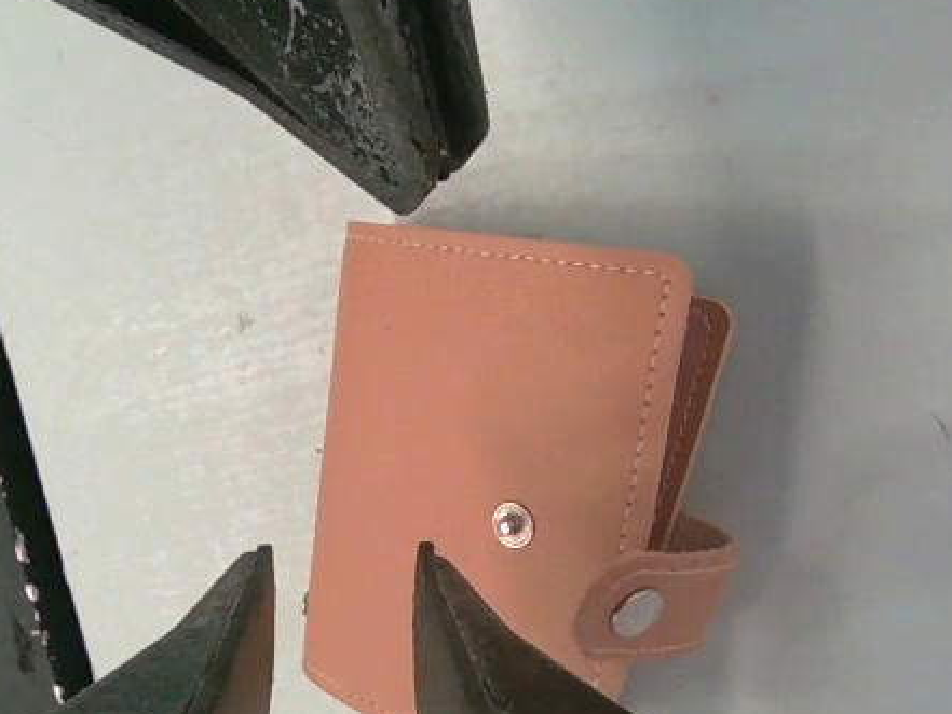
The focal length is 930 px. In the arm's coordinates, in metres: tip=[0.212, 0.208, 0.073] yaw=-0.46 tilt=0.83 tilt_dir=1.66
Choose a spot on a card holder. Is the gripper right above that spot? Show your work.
Card holder: pixel (529, 350)
Spot straight below the gripper: (446, 514)
Error right in the picture: about 0.016 m
Error up in the picture: about 0.033 m
Picture right, in the arm's axes = (cos(yaw), sin(yaw)) = (cos(-0.46), sin(-0.46)) = (0.896, -0.444)
Picture up, in the arm's axes = (-sin(yaw), cos(yaw)) = (0.444, 0.896)
Move = error right * picture right + error up * picture up = 0.016 * (0.896, -0.444) + 0.033 * (0.444, 0.896) = (0.029, 0.022) m
New position = tip + move = (0.212, 0.208) + (0.029, 0.022) = (0.241, 0.230) m
Length of the move = sqrt(0.029^2 + 0.022^2) = 0.036 m
Lined up (within 0.02 m)? 0.036 >= 0.02, so no
